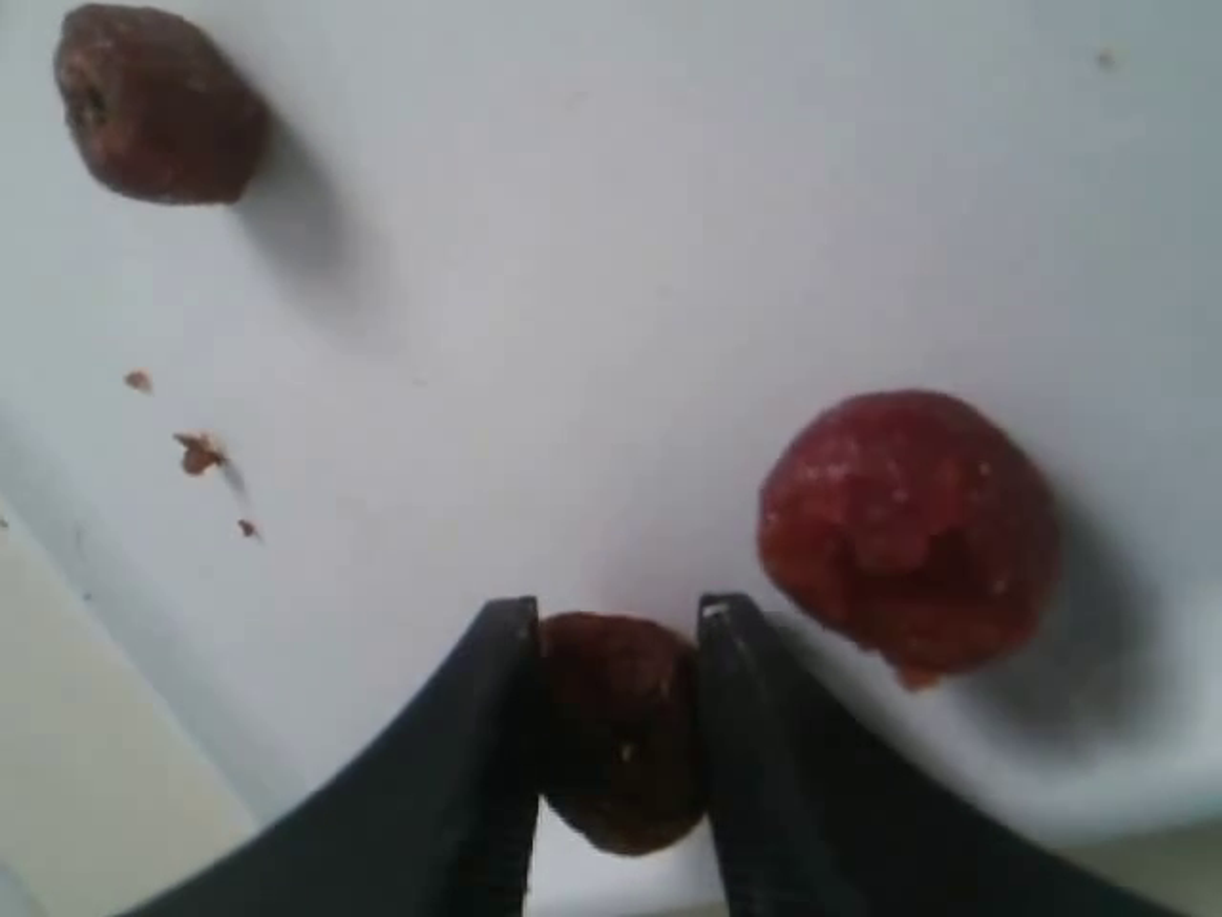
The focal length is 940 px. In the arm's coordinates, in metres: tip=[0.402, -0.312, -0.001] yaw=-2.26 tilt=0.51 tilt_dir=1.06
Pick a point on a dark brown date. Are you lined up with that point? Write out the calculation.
Dark brown date: pixel (615, 728)
Spot straight below the gripper: (621, 666)
Offset right in the picture ≈ 0.005 m
Offset up in the picture ≈ 0.003 m
Picture right, in the arm's axes = (cos(yaw), sin(yaw)) = (cos(-2.26), sin(-2.26)) = (-0.636, -0.772)
Picture up, in the arm's axes = (-sin(yaw), cos(yaw)) = (0.772, -0.636)
Move = offset right × picture right + offset up × picture up = 0.005 × (-0.636, -0.772) + 0.003 × (0.772, -0.636) = (-0.001, -0.006) m
Target = tip + move = (0.402, -0.312) + (-0.001, -0.006) = (0.401, -0.318) m
Distance to move = √((-0.001)² + (-0.006)²) = 0.006 m
Lined up (within 0.02 m)? 0.006 < 0.02, so yes
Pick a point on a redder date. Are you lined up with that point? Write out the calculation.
Redder date: pixel (907, 526)
Spot straight below the gripper: (621, 666)
Offset right in the picture ≈ 0.032 m
Offset up in the picture ≈ 0.035 m
Picture right, in the arm's axes = (cos(yaw), sin(yaw)) = (cos(-2.26), sin(-2.26)) = (-0.636, -0.772)
Picture up, in the arm's axes = (-sin(yaw), cos(yaw)) = (0.772, -0.636)
Move = offset right × picture right + offset up × picture up = 0.032 × (-0.636, -0.772) + 0.035 × (0.772, -0.636) = (0.007, -0.047) m
Target = tip + move = (0.402, -0.312) + (0.007, -0.047) = (0.409, -0.359) m
Distance to move = √(0.007² + (-0.047)²) = 0.048 m
Lined up (within 0.02 m)? 0.048 ≥ 0.02, so no
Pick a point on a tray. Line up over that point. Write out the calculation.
Tray: pixel (631, 230)
Spot straight below the gripper: (621, 666)
Offset right in the picture ≈ -0.007 m
Offset up in the picture ≈ 0.053 m
Picture right, in the arm's axes = (cos(yaw), sin(yaw)) = (cos(-2.26), sin(-2.26)) = (-0.636, -0.772)
Picture up, in the arm's axes = (-sin(yaw), cos(yaw)) = (0.772, -0.636)
Move = offset right × picture right + offset up × picture up = -0.007 × (-0.636, -0.772) + 0.053 × (0.772, -0.636) = (0.045, -0.028) m
Target = tip + move = (0.402, -0.312) + (0.045, -0.028) = (0.447, -0.340) m
Distance to move = √(0.045² + (-0.028)²) = 0.053 m
Lined up before moving (within 0.02 m)? 0.053 ≥ 0.02, so no
